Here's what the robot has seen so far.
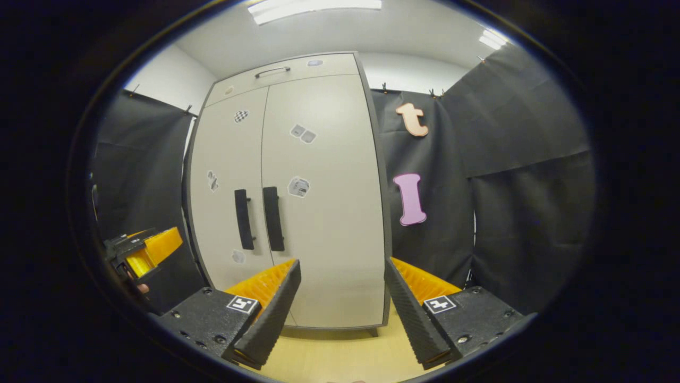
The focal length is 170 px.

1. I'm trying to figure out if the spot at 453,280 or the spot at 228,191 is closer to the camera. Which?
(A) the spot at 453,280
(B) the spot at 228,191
B
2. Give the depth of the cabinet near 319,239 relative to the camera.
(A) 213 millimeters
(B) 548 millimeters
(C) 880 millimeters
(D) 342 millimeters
D
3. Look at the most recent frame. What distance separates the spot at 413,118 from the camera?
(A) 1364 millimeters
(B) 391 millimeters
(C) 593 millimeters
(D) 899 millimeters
D
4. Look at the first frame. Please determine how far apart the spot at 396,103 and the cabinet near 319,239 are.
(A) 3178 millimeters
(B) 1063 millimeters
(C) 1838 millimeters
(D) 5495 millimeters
B
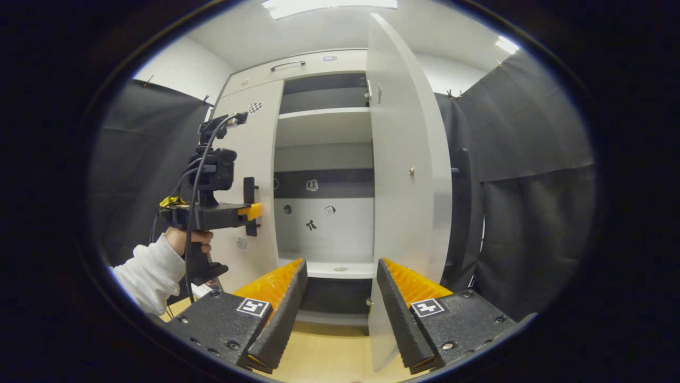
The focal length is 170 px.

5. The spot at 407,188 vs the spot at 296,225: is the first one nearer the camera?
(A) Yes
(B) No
A
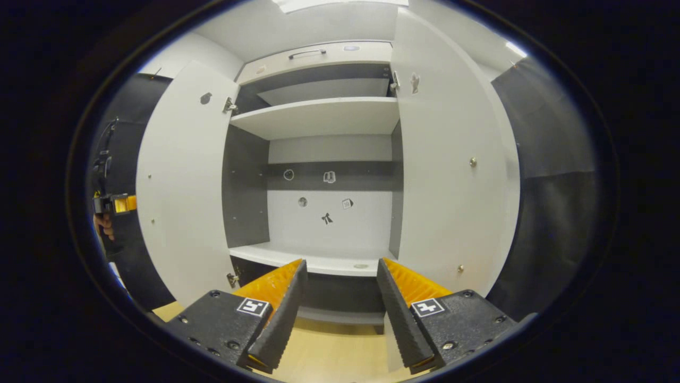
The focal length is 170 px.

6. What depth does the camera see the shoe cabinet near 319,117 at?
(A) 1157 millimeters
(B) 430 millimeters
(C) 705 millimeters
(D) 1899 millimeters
B
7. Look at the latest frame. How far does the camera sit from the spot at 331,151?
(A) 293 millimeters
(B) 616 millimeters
B
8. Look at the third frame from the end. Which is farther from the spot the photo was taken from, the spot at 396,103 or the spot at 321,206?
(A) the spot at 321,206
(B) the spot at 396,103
B
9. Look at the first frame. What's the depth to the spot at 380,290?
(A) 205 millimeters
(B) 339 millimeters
B
